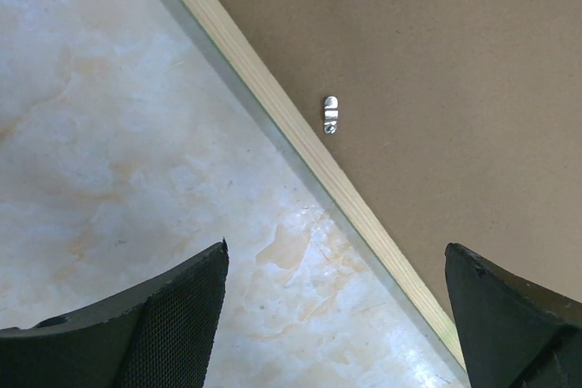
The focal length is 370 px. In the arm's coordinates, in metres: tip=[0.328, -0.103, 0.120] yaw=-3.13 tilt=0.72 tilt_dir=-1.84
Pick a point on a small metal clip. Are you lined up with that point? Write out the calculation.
Small metal clip: pixel (329, 102)
Spot straight below the gripper: (300, 205)
Error right in the image ≈ 0.018 m
Error up in the image ≈ 0.067 m
Image right, in the arm's axes = (cos(yaw), sin(yaw)) = (cos(-3.13), sin(-3.13)) = (-1.000, -0.012)
Image up, in the arm's axes = (-sin(yaw), cos(yaw)) = (0.012, -1.000)
Move = error right · image right + error up · image up = 0.018 · (-1.000, -0.012) + 0.067 · (0.012, -1.000) = (-0.017, -0.067) m
Target = tip + move = (0.328, -0.103) + (-0.017, -0.067) = (0.311, -0.170) m
Distance to move = √((-0.017)² + (-0.067)²) = 0.069 m
Lined up (within 0.02 m)? 0.069 ≥ 0.02, so no
